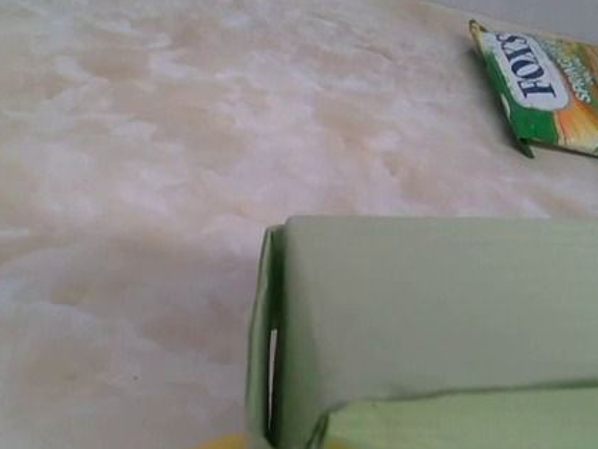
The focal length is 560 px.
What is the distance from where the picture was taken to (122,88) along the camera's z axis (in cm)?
29.3

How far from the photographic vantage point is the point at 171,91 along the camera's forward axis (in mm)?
301

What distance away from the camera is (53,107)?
268 millimetres

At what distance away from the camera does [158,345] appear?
190mm

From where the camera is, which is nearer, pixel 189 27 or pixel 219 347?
pixel 219 347

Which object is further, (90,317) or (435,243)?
(90,317)

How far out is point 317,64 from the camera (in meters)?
0.361

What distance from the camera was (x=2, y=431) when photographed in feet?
0.513

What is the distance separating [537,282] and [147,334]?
155 mm

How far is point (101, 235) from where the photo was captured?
0.219m

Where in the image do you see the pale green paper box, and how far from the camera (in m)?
[506,330], 0.057 m

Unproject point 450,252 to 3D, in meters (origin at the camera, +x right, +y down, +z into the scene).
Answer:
(0.018, 0.003, 0.068)

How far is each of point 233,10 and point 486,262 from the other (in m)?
0.359

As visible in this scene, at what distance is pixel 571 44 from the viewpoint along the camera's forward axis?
1.318ft

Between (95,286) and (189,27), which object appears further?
(189,27)

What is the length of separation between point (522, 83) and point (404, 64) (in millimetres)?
77

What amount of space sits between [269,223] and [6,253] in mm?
107

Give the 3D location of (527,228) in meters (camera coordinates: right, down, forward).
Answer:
(0.029, 0.001, 0.074)
